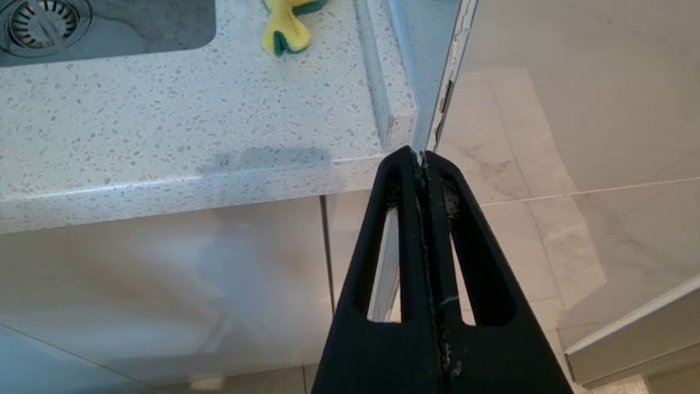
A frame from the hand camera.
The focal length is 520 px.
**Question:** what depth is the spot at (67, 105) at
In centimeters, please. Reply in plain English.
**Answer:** The estimated depth of the spot at (67, 105) from the camera is 33.1 centimeters.

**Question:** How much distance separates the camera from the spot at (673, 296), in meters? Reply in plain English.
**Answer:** Looking through the camera, the spot at (673, 296) is about 0.749 meters away.

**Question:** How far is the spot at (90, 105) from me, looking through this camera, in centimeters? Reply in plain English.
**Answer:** From the lens, the spot at (90, 105) is about 33.1 centimeters away.

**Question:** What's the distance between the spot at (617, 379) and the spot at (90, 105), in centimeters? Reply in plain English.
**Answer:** The 3D distance between the spot at (617, 379) and the spot at (90, 105) comes to 107.6 centimeters.

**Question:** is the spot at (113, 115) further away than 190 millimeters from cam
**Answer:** yes

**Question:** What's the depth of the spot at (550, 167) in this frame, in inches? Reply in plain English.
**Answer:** Along the camera's viewing axis, the spot at (550, 167) is 12.7 inches out.

